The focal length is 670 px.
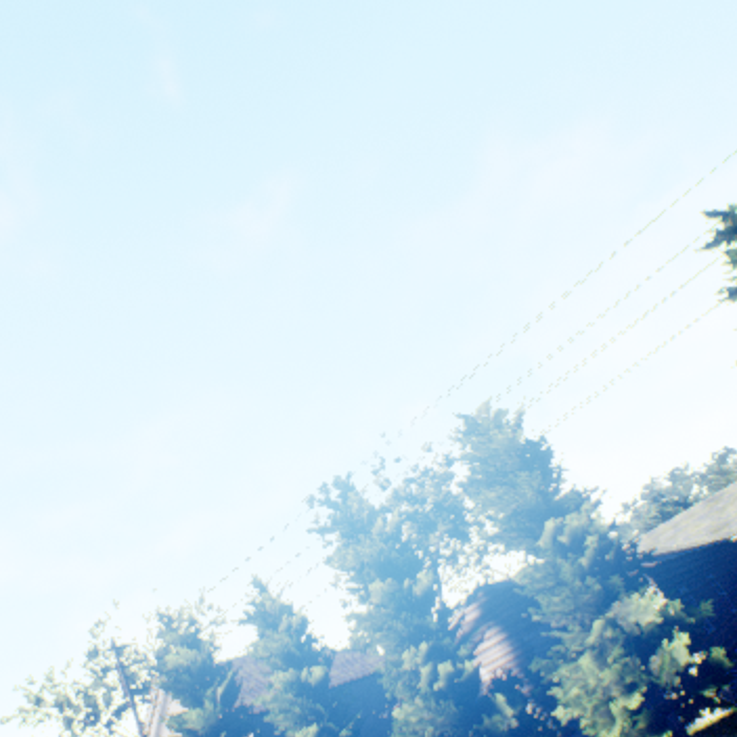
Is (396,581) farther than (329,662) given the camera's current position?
No

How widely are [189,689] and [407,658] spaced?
11.0 metres

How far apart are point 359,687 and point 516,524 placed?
23.9 m

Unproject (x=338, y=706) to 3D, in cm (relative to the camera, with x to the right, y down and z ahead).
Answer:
(-117, 1266, 2338)

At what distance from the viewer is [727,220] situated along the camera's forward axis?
17883 millimetres

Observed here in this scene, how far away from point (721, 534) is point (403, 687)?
17019 mm

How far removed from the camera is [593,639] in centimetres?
1770

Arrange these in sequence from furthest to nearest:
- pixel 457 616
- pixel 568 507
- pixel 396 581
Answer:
1. pixel 457 616
2. pixel 396 581
3. pixel 568 507

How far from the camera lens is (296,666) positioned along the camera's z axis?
77.5 ft

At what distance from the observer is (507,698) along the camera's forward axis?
19.2 m

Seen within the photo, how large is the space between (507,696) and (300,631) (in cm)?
814

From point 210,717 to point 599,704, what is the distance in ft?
50.8

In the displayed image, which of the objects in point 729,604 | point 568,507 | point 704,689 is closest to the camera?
point 704,689

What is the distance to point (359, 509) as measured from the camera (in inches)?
913

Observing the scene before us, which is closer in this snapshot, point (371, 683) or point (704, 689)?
point (704, 689)

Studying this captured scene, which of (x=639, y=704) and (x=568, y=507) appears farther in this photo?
(x=568, y=507)

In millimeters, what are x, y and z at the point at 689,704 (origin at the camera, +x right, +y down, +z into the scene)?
(7895, 8444, 16320)

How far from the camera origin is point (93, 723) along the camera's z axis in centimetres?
5334

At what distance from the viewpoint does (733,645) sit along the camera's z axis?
22.9 meters

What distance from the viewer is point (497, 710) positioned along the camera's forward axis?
1909cm

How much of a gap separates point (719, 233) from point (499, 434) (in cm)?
739

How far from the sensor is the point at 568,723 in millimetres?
21553

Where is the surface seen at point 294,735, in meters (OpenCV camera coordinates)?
(-2.71, 13.33, 22.44)
